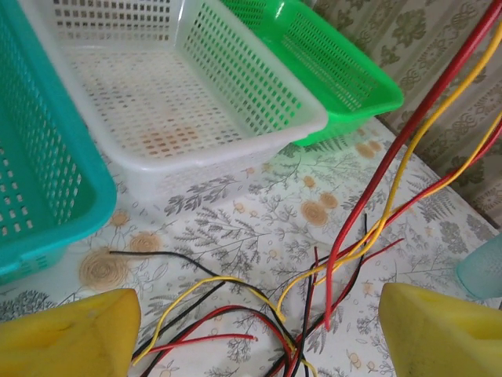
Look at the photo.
Q1. You're trying to reach the white basket at column 180, row 94. Move left or right?
A1. left

Q2. Is the white basket at column 180, row 94 still farther away than 100 centimeters along the line the tool tip is pointing? (yes/no)
A2. no

Q3. How much left-right adjustment before the fingers are lined up with the teal basket at column 58, row 192 in centimetres? Use signs: + is right.
A3. -16.5

